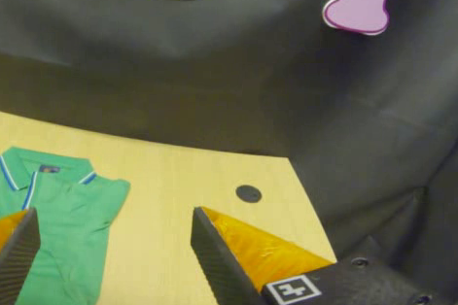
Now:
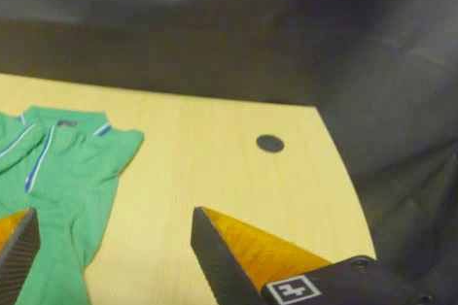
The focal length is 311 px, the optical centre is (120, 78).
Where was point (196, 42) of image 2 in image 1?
[186, 94]
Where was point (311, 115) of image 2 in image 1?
[285, 165]
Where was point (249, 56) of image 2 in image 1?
[234, 110]
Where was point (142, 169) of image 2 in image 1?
[130, 221]
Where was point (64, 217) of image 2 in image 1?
[60, 267]
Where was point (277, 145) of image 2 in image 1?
[255, 195]
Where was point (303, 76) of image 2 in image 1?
[281, 131]
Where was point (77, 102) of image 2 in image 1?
[58, 145]
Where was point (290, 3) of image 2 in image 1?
[282, 64]
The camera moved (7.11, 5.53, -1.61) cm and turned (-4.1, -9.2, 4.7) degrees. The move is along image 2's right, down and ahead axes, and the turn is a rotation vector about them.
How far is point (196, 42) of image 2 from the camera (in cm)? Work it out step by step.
Same point in image 1: (186, 94)
Lens distortion: too large to triangulate
Estimated depth ~ 55.7 cm
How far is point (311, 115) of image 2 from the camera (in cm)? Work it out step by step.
Same point in image 1: (285, 165)
Lens distortion: too large to triangulate
Estimated depth ~ 57.9 cm
